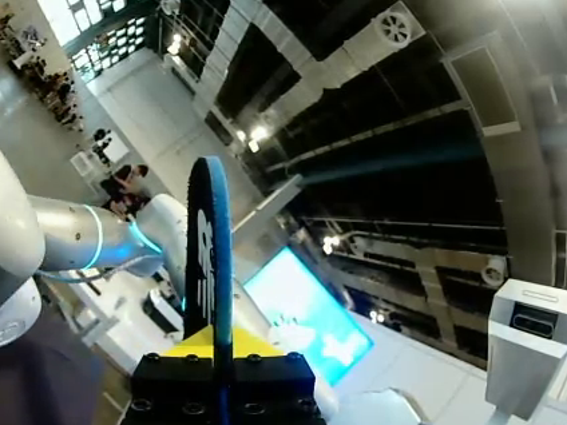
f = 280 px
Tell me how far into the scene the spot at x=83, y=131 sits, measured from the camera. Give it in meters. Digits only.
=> 6.19
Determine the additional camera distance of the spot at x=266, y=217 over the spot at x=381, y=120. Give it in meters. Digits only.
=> 2.68
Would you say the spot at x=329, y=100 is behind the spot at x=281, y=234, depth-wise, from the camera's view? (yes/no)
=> No
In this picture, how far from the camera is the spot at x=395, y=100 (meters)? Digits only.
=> 4.62
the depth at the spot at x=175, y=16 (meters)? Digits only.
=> 6.57
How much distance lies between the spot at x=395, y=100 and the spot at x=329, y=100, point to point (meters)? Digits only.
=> 1.57
